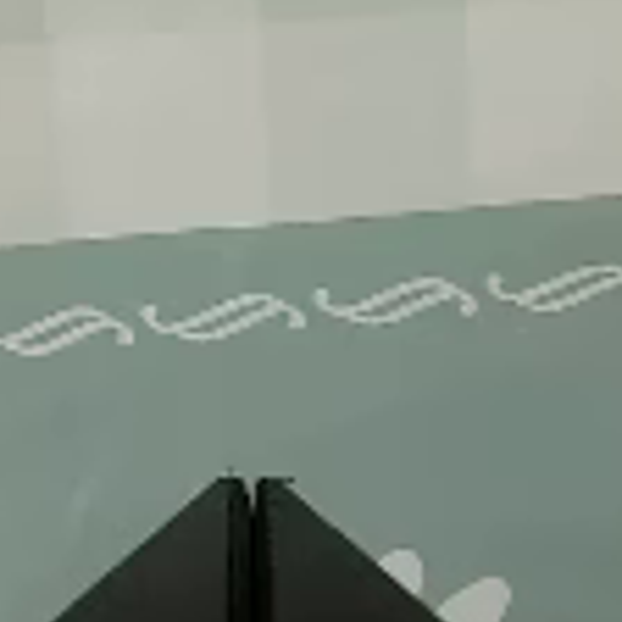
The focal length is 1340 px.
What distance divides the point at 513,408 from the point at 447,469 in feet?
0.064

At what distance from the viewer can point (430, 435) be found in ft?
0.933

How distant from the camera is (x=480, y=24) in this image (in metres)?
0.257

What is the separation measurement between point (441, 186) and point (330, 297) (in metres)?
0.032

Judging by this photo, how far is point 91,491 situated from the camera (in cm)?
28.4

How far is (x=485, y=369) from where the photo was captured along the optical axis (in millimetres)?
280

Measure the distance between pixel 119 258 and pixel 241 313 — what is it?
0.090 feet

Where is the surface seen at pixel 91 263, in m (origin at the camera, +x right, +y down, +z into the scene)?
(-0.044, -0.010, 0.268)

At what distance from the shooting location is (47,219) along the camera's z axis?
26.5cm

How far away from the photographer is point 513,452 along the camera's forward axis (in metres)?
0.287

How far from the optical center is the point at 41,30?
0.253 meters

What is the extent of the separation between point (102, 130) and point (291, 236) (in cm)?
4.3

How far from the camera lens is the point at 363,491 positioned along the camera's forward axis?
28.8 centimetres

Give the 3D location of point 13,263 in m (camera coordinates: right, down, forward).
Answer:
(-0.060, -0.010, 0.267)

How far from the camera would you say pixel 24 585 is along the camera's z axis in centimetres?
29.1

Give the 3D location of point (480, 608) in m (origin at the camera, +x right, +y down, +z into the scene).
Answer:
(0.038, 0.066, 0.298)
